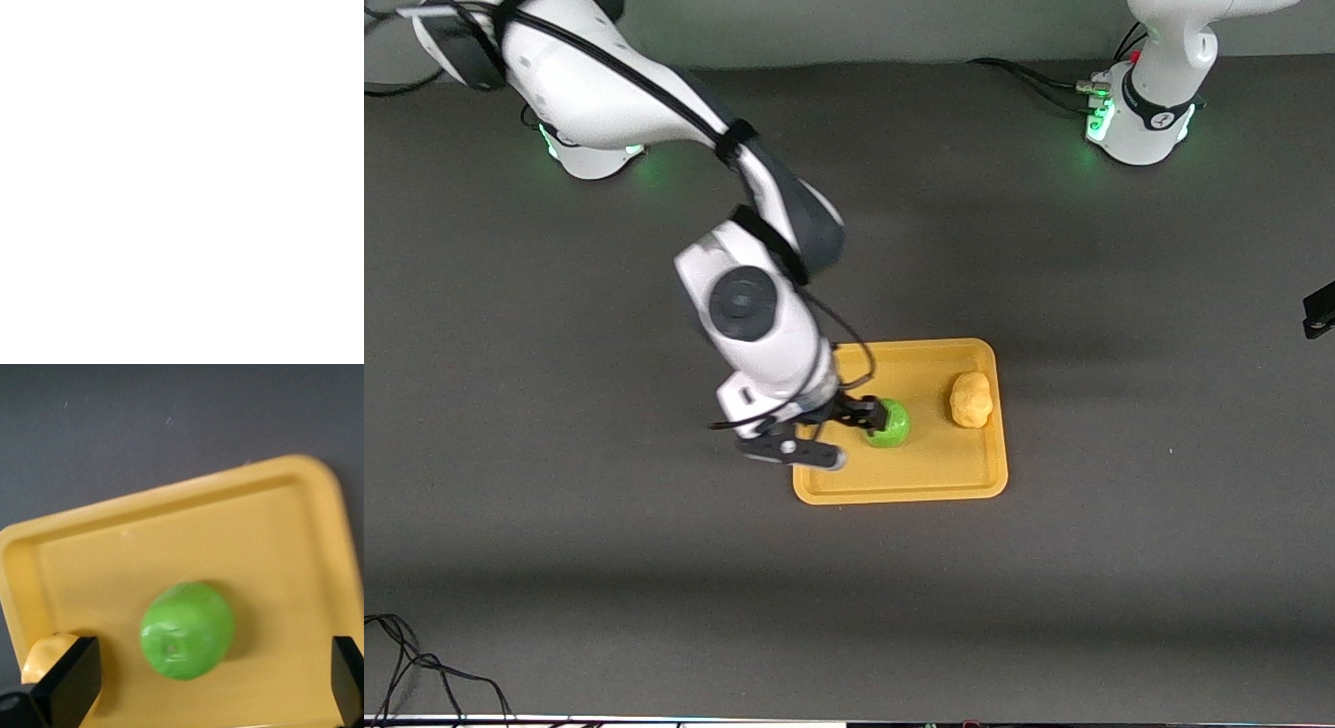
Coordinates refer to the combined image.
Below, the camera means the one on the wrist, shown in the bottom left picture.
How wide is the apple at (189, 631) where the fingers would close on it in mm?

79

please estimate depth for the tray at (211, 521)
(in mm)

349

What's the camera depth reading for the apple at (189, 631) in mm?

290

